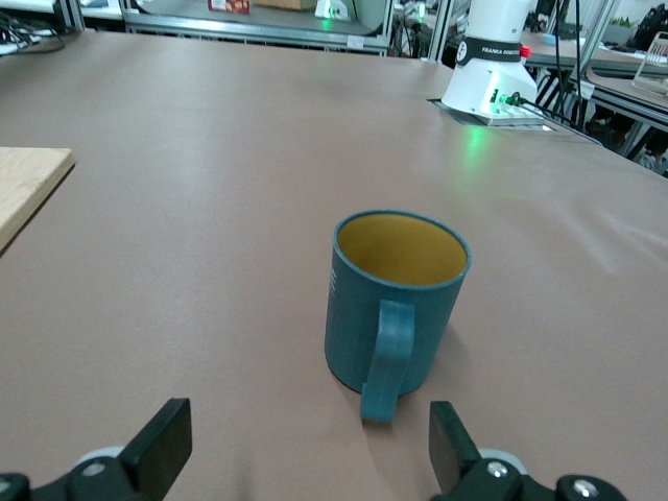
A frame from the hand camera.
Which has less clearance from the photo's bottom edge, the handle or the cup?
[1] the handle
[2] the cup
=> 1
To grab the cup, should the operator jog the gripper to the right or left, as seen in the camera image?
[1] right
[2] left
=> 1
